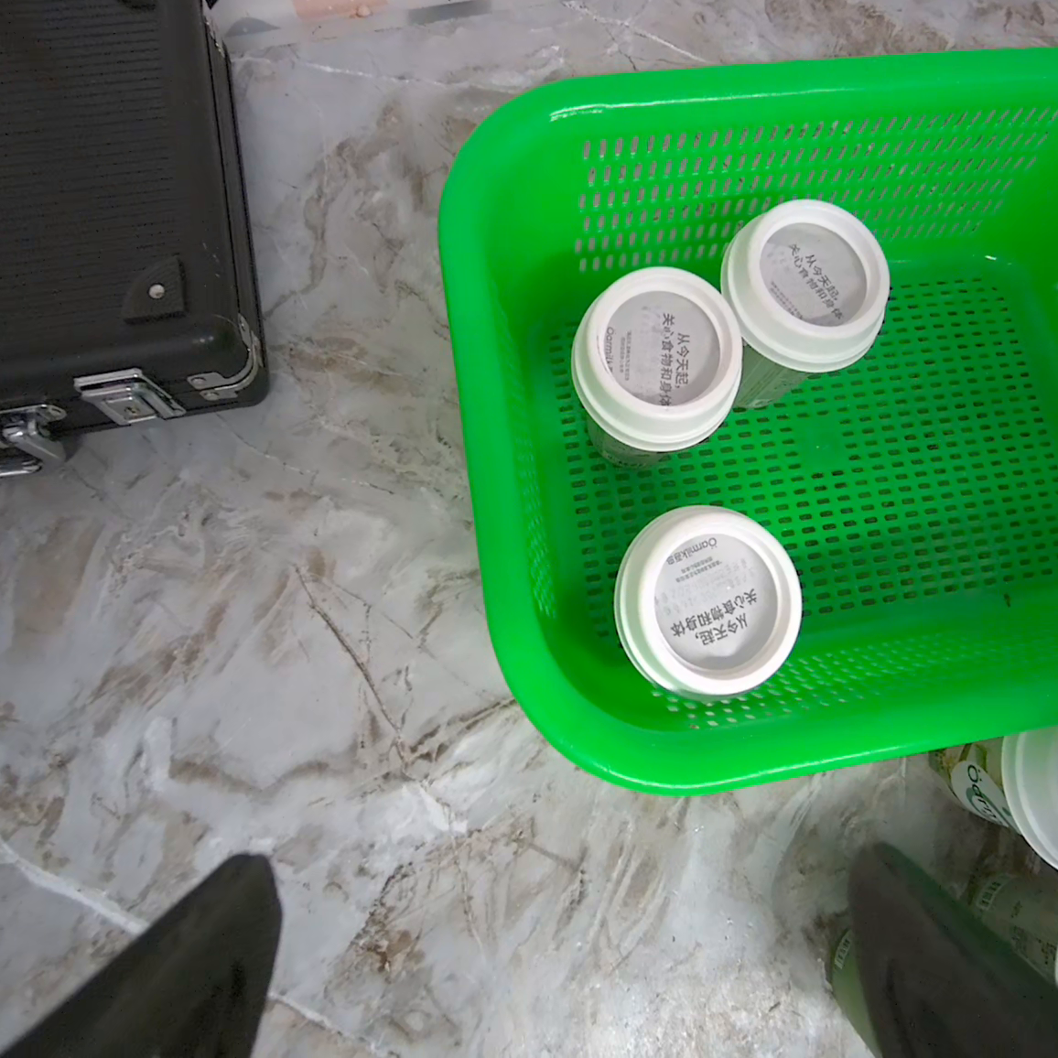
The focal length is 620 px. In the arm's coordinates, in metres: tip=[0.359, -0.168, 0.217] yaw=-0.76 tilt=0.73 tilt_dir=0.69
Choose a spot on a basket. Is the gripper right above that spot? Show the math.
Basket: at (739, 750)
Where the gripper would land: (517, 758)
Gap right in the image: about 0.069 m
Gap up in the image: about 0.009 m
Image right, in the arm's axes = (cos(yaw), sin(yaw)) = (cos(-0.76), sin(-0.76)) = (0.725, -0.689)
Image up, in the arm's axes = (-sin(yaw), cos(yaw)) = (0.689, 0.725)
Move = gap right * image right + gap up * image up = 0.069 * (0.725, -0.689) + 0.009 * (0.689, 0.725) = (0.056, -0.041) m
Goal = tip + move = (0.359, -0.168) + (0.056, -0.041) = (0.415, -0.209) m
Distance to move = sqrt(0.056^2 + (-0.041)^2) = 0.069 m
Lined up (within 0.02 m)? 0.069 >= 0.02, so no
